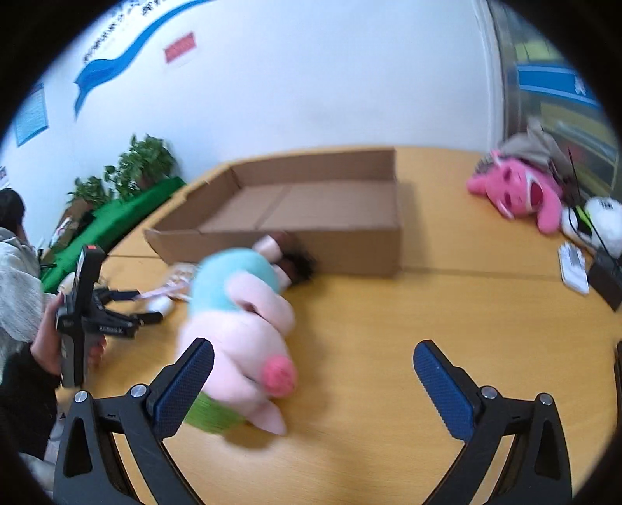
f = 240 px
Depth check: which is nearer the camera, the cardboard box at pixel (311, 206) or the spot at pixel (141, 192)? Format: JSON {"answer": "cardboard box at pixel (311, 206)"}
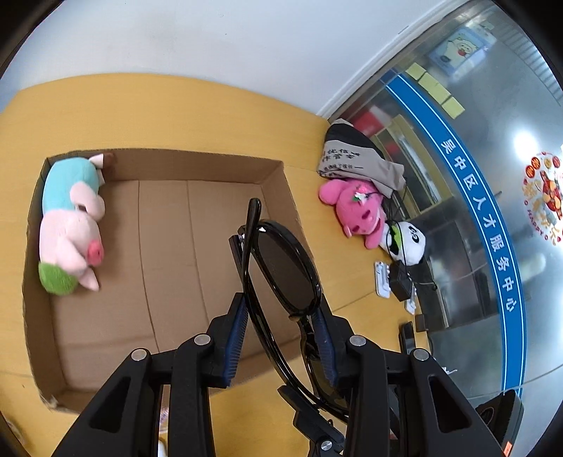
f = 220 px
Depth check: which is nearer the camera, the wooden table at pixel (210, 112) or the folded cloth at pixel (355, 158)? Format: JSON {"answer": "wooden table"}
